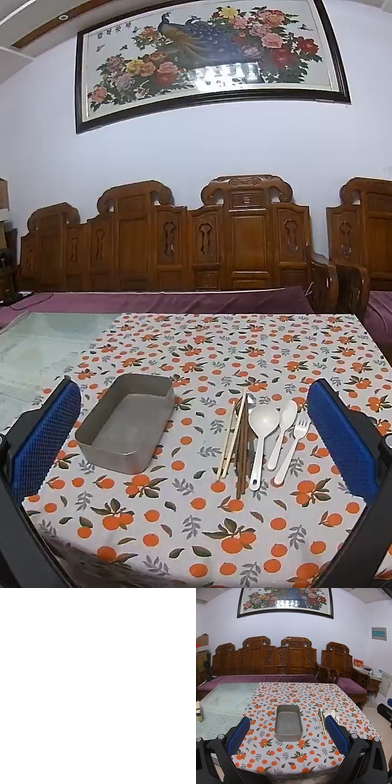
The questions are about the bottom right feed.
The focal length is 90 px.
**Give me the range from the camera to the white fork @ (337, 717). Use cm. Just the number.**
50.2

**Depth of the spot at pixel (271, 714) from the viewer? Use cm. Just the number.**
51.5

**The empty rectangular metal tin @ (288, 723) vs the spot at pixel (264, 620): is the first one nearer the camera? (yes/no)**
Yes.

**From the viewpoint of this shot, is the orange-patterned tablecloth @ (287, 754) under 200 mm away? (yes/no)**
No.

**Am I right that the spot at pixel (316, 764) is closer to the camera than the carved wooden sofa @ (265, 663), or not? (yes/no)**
Yes.

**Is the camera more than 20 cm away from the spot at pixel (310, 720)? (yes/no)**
Yes.

